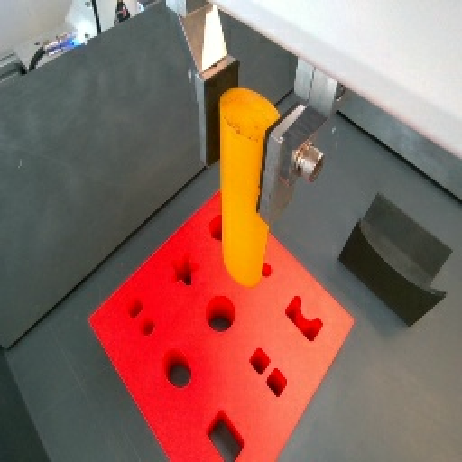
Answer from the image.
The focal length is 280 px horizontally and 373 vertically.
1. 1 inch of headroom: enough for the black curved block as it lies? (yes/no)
no
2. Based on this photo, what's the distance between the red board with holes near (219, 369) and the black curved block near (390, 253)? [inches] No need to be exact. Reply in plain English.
Close to 12 inches.
